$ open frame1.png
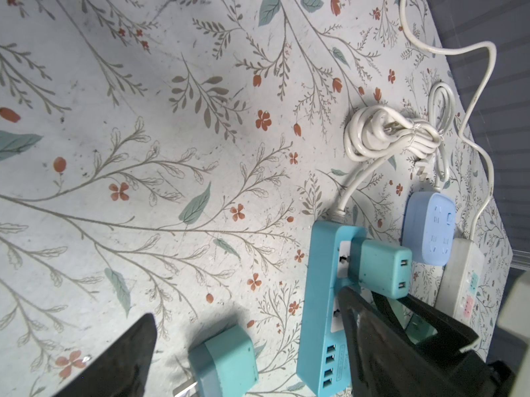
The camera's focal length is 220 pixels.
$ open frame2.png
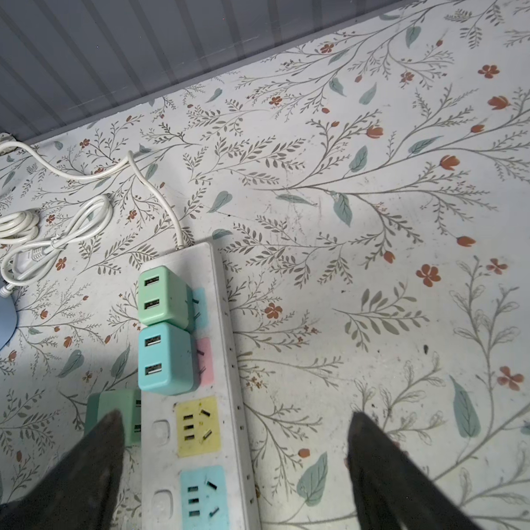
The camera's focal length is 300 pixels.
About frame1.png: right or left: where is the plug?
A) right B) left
A)
